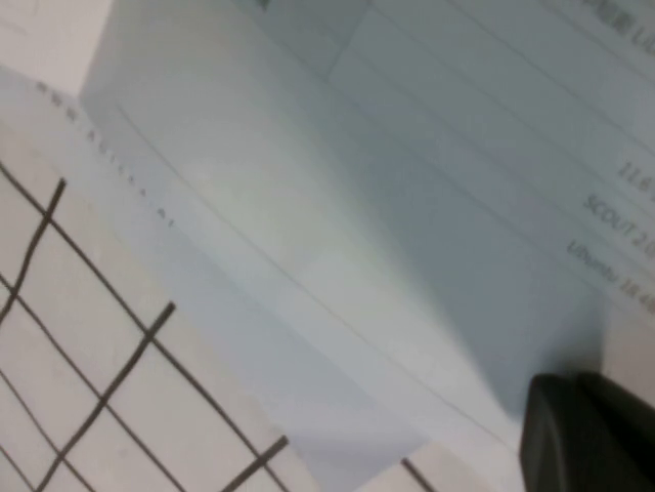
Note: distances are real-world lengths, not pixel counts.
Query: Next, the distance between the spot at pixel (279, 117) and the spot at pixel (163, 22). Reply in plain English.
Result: Best guess: 3.6 centimetres.
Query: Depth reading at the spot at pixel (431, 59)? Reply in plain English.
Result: 11.1 centimetres from the camera.
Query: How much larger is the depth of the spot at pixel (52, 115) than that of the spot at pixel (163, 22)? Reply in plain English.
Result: 3.2 centimetres behind.
